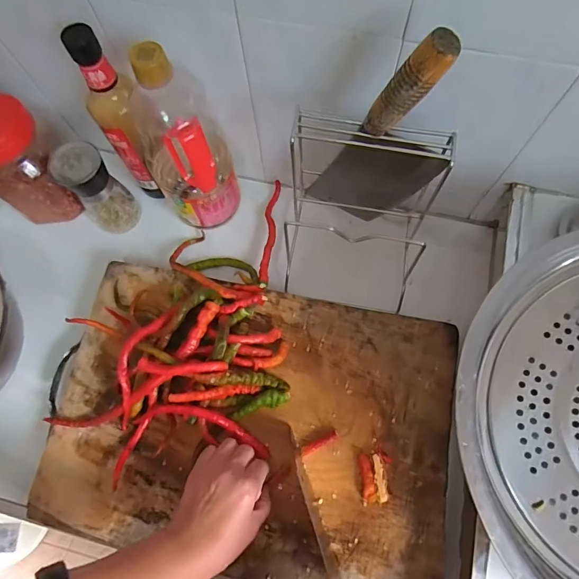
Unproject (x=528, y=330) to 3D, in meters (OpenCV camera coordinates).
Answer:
(0.224, 0.038, 0.384)

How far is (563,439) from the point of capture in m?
0.360

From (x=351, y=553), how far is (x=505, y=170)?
45.7 cm

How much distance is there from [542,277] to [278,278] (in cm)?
32.5

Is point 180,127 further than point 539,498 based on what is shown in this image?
Yes

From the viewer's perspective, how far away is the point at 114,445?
47.1 cm

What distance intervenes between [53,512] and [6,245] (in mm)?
398

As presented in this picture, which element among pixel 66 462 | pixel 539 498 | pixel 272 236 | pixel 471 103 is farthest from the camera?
pixel 272 236

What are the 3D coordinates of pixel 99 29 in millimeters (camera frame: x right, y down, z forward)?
(-193, -264, 416)

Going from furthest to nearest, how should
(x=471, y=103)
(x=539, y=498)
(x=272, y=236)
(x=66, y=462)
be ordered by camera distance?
(x=272, y=236), (x=66, y=462), (x=471, y=103), (x=539, y=498)

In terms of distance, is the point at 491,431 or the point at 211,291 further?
the point at 211,291

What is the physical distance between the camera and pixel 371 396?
0.479m

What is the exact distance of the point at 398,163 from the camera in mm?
458

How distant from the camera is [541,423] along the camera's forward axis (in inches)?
14.43

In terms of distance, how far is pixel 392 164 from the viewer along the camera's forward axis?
1.513ft

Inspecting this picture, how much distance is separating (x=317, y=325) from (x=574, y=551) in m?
0.313

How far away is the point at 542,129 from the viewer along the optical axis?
40.9 cm

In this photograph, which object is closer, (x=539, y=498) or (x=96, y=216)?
(x=539, y=498)

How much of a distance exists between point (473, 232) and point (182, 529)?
517mm

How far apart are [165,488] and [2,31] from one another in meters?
0.563

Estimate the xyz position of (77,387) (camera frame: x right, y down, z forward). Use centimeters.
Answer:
(-25.5, 11.8, 49.1)

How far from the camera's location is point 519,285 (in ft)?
1.214

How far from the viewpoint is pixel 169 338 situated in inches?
18.76
